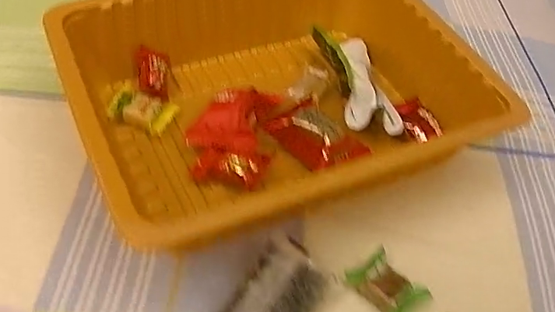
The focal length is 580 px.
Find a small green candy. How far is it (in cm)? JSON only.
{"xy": [388, 293], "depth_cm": 32.3}
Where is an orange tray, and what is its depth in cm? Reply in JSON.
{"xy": [88, 36], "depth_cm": 38.1}
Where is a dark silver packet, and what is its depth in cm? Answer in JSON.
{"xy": [263, 309], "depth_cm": 29.5}
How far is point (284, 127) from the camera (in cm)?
37.8
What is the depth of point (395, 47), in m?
0.450
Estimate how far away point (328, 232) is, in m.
0.361
